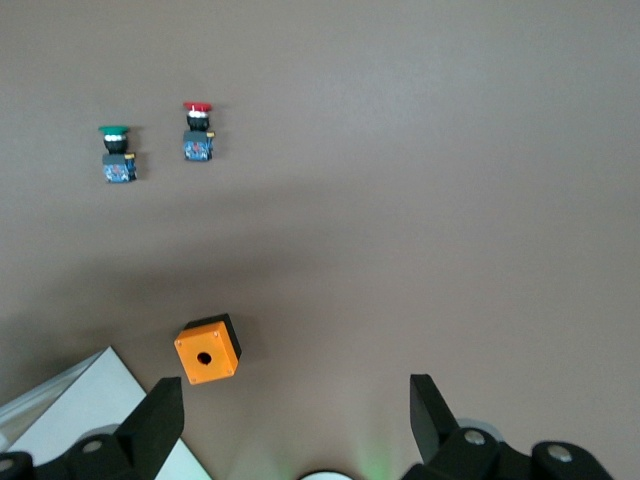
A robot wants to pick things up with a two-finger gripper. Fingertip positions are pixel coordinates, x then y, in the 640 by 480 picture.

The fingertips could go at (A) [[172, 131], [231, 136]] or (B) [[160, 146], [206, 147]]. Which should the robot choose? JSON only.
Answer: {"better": "A", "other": "finger_hits_object"}

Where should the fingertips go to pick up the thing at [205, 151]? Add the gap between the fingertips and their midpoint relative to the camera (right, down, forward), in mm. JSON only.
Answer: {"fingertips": [[181, 130], [222, 133]], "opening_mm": 59, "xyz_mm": [-172, -157, 552]}

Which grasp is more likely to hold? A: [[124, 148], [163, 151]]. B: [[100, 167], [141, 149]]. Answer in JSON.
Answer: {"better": "B", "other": "finger_hits_object"}

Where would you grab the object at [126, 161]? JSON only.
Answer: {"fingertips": [[115, 122], [120, 184]]}

